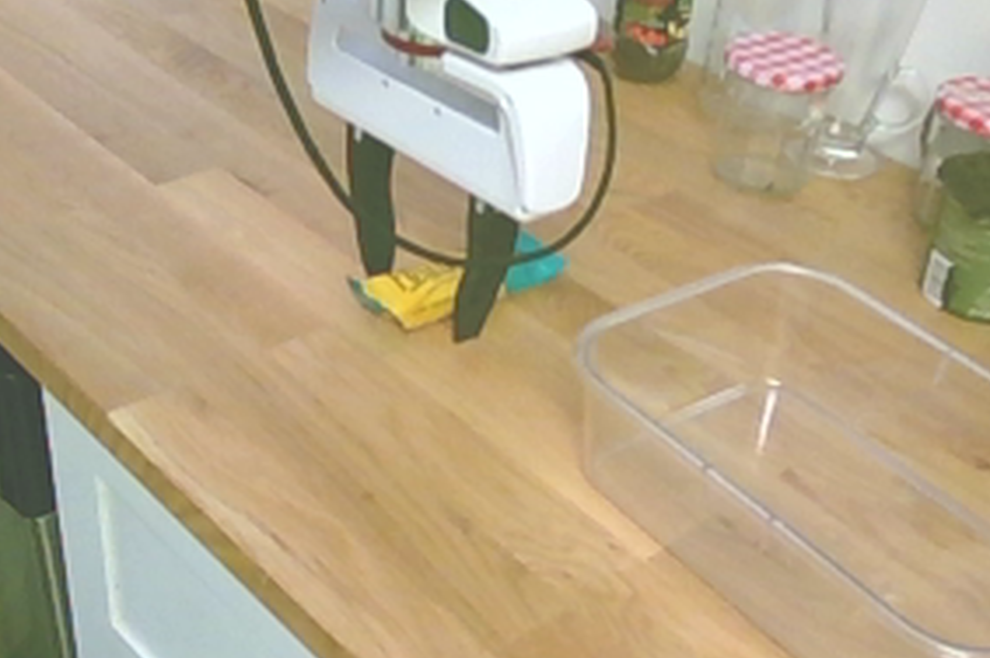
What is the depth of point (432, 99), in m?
0.718
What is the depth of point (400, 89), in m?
0.736
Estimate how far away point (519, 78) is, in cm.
66.0
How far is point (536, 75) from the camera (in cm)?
66.6
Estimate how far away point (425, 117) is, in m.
0.727
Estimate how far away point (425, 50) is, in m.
0.698
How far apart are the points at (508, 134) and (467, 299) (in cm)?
11.3
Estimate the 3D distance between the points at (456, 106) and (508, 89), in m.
0.056
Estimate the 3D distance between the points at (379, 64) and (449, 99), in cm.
6.1
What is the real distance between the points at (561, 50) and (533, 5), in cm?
2.6
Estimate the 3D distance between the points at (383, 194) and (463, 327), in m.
0.099
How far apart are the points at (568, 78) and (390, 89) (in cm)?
11.5
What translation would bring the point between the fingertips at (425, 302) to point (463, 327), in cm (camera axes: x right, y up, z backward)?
2.4, -1.7, 4.1
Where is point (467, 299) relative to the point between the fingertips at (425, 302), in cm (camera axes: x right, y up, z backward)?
2.6, -0.2, 5.2
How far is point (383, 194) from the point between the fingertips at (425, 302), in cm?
6.8
